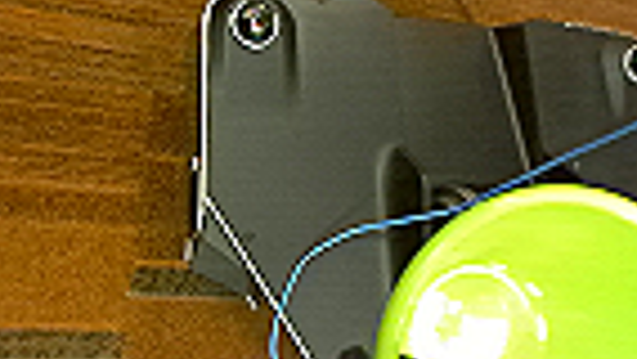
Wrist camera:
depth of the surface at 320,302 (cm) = 40.6
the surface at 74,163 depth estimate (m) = 0.649
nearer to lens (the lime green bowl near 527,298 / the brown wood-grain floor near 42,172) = lime green bowl
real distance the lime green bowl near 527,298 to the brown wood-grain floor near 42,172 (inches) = 29.0
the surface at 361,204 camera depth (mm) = 448
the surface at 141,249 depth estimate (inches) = 26.0
